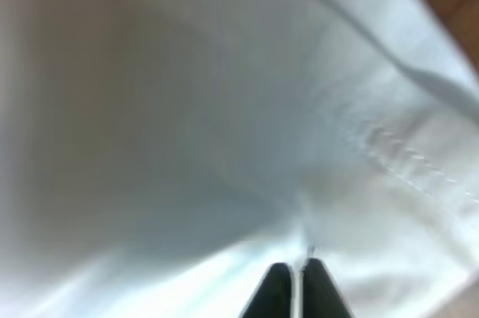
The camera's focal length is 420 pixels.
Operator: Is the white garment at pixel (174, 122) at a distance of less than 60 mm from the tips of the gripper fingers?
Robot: yes
